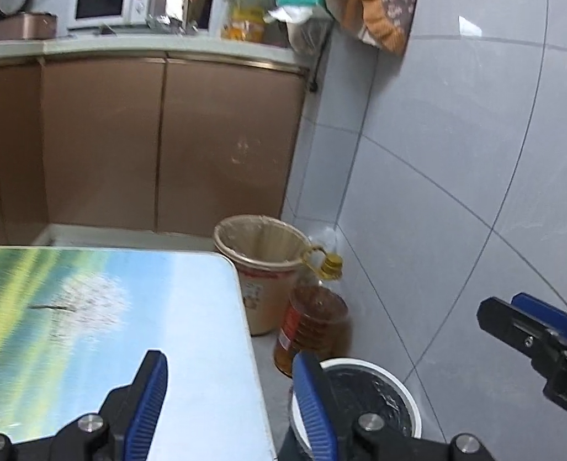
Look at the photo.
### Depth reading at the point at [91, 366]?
Measured from the camera, the point at [91, 366] is 262 millimetres away.

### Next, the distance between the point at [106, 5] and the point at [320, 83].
The 3D distance between the point at [106, 5] and the point at [320, 83] comes to 1133 millimetres.

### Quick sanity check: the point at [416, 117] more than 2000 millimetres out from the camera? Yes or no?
No.

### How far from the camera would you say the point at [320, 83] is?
Relative to the camera, the point at [320, 83] sits at a depth of 904 millimetres.

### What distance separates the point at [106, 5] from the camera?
As far as I can tell, the point at [106, 5] is 1170 millimetres from the camera.

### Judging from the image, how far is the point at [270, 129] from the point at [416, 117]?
The distance of the point at [270, 129] from the point at [416, 117] is about 537 millimetres.

